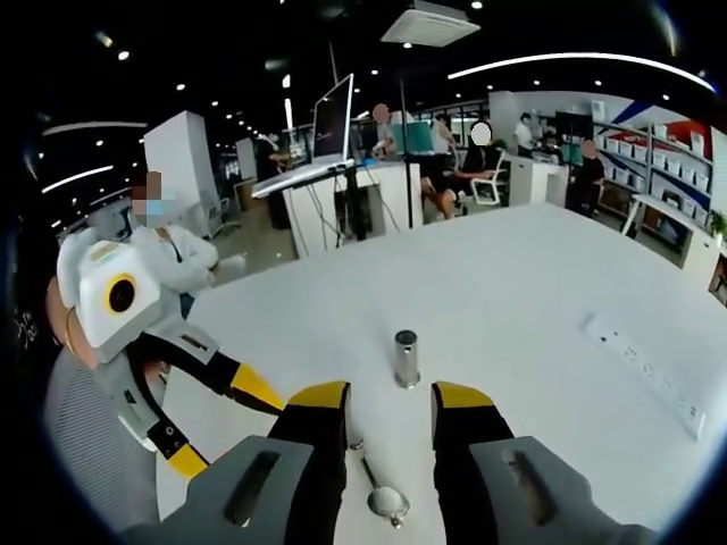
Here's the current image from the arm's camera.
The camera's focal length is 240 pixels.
Of the point at 276,182 and the point at 562,172, the more distant from the viewpoint is the point at 562,172.
The distance from the camera to the point at 526,232 is 51.7cm.
The point at 552,425 sits 14.9cm from the camera.
As the crow flies, the point at 552,425 to the point at 243,239 is 375.2cm.
Between the point at 243,239 and the point at 234,220, the more distant from the lens is the point at 234,220.
Relative to the camera, the point at 518,351 sits at a depth of 23.7cm.
The actual distance between the point at 234,220 and the point at 276,182 is close to 409.0cm.
